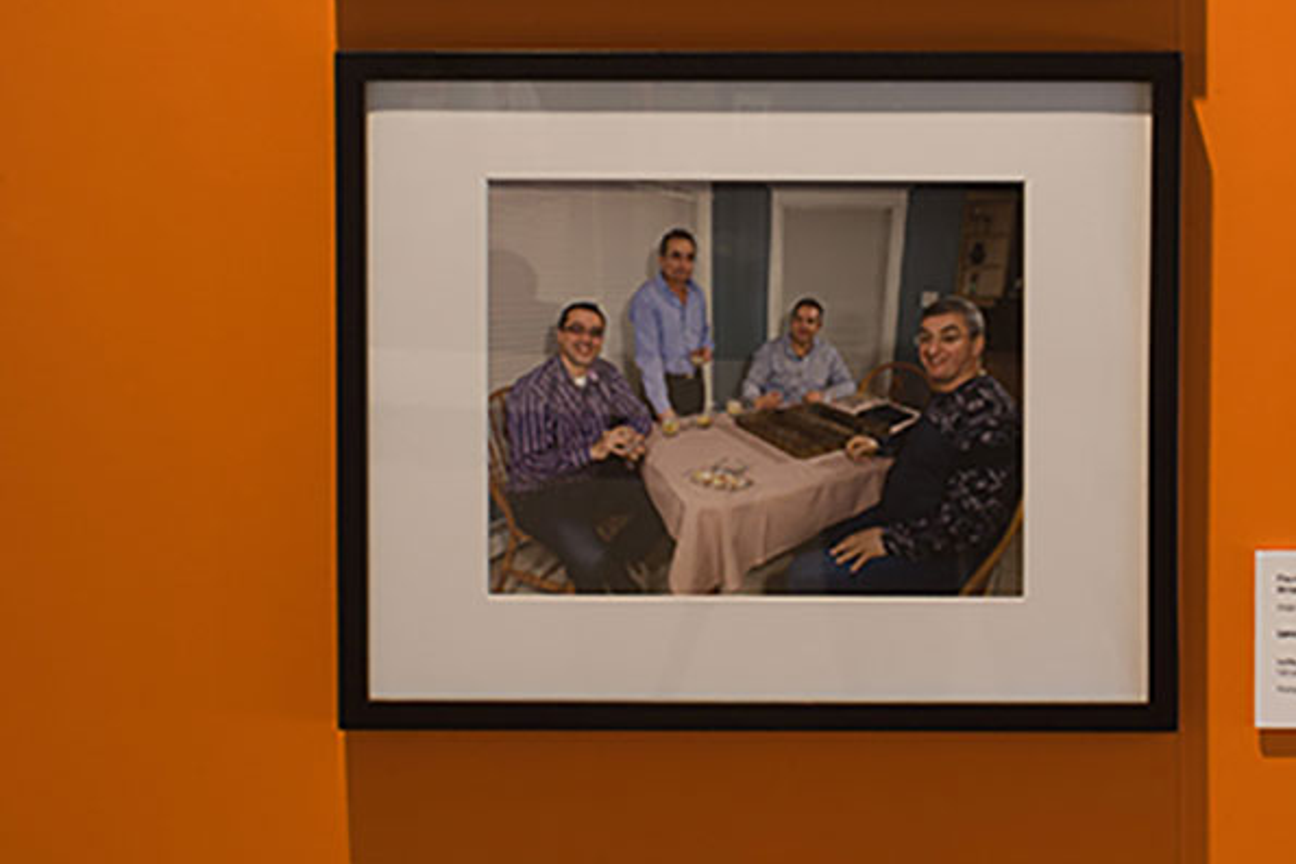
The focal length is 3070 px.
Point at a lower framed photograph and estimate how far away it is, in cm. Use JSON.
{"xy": [761, 388], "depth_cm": 204.5}
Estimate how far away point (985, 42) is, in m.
2.05
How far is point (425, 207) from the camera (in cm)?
204.4
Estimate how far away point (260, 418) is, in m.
2.07
